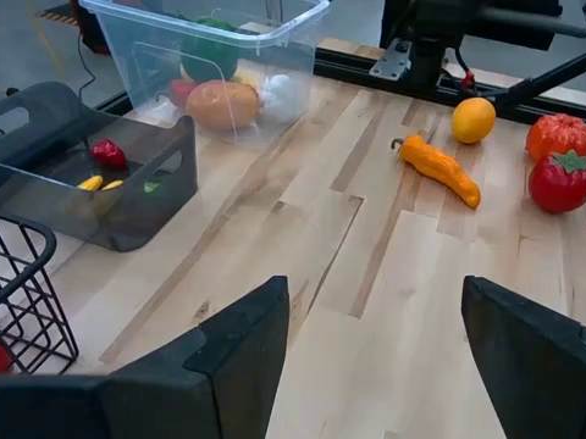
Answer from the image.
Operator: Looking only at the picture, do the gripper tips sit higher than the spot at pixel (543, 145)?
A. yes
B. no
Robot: B
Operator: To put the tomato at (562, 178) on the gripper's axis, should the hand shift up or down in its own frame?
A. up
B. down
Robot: B
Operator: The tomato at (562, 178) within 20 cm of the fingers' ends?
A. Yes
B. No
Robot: B
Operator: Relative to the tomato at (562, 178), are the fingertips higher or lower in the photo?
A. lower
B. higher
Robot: A
